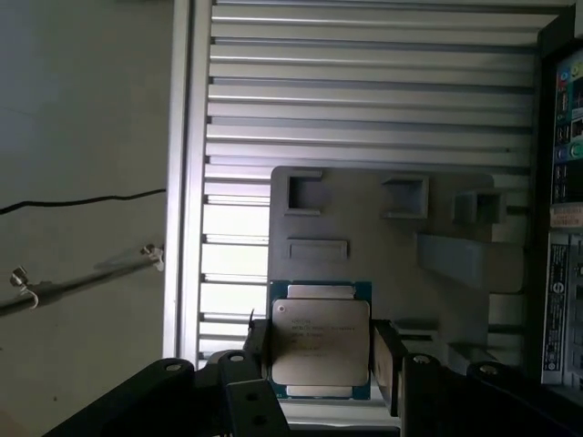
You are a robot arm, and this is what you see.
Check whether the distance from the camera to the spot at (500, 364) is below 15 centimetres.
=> Yes
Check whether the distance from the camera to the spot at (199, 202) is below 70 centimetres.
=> Yes
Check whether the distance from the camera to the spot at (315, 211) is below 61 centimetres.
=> Yes
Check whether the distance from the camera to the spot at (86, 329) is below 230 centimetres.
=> Yes
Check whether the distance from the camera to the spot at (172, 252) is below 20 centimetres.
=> No
